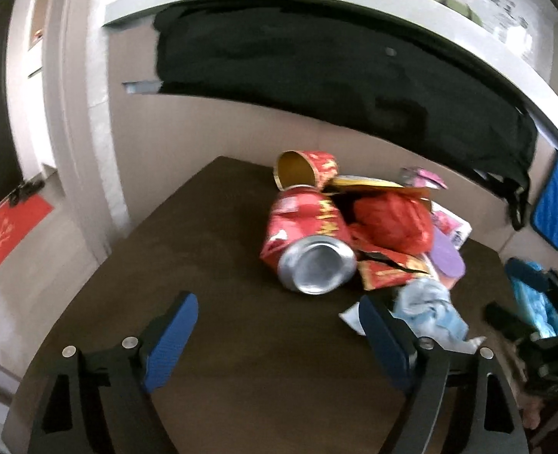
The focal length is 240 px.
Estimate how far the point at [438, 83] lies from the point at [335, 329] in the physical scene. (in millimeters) 330 millimeters
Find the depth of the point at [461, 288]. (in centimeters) 24.3 centimeters
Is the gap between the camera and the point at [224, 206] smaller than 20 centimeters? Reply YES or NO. NO
